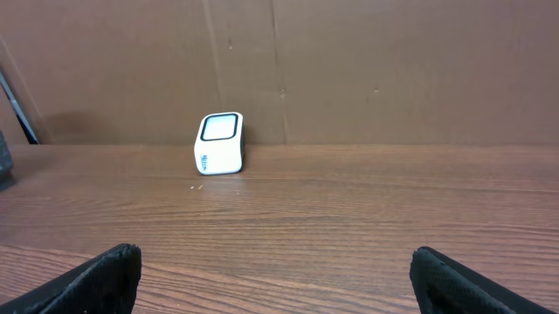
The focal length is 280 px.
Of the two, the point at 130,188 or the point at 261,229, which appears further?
the point at 130,188

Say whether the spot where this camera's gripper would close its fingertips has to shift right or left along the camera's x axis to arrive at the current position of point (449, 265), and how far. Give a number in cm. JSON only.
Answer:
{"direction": "right", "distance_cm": 4.7}

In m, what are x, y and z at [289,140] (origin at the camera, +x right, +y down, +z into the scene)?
(0.029, -0.035, 0.656)

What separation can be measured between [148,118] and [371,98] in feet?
1.82

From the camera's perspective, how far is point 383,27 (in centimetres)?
50.7

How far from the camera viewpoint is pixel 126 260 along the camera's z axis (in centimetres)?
8.7

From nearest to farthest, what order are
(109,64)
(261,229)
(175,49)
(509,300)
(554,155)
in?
1. (509,300)
2. (261,229)
3. (554,155)
4. (175,49)
5. (109,64)

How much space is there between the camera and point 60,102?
80.3cm

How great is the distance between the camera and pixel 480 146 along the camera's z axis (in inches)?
21.37

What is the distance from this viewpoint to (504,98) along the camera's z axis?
0.51m

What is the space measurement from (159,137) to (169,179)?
0.24 m

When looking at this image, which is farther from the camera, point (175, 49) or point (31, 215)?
point (175, 49)

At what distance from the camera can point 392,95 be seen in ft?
1.81

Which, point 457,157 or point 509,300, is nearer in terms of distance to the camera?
point 509,300

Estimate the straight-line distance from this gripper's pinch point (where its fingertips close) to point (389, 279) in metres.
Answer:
0.25

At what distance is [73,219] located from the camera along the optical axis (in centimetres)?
46.5

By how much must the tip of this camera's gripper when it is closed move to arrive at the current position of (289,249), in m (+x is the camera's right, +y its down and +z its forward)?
(0.016, 0.082, 0.258)

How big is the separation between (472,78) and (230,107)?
488 mm

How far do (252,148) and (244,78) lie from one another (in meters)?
0.16

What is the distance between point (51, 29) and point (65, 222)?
1.772 ft

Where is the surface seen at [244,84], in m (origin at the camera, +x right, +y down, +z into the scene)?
(-0.073, -0.159, 0.625)

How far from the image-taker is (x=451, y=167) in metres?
0.49

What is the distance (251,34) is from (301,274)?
466 millimetres

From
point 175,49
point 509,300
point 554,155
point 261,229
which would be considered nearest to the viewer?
point 509,300

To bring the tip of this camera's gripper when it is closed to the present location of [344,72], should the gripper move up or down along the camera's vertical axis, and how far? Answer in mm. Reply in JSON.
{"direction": "up", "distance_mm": 199}

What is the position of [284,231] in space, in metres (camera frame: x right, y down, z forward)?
(0.010, 0.102, 0.384)

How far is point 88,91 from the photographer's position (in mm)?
758
